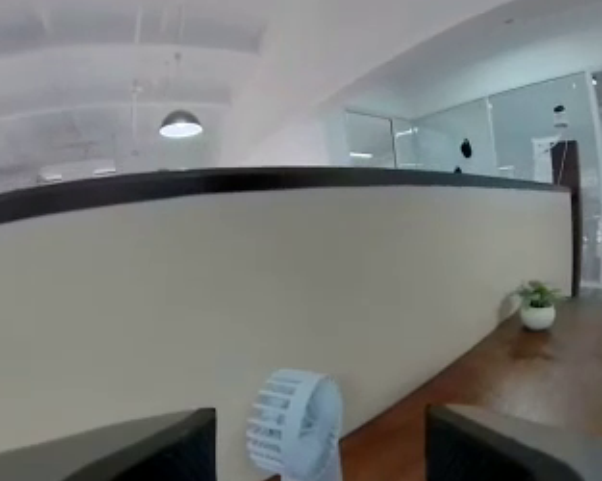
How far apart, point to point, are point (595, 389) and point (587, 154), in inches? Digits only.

143.1

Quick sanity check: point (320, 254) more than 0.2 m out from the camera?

Yes.

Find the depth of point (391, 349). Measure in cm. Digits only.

29.5

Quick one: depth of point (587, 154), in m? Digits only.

2.277

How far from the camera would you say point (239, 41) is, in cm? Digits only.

359.7

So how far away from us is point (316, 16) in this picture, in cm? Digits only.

290.2

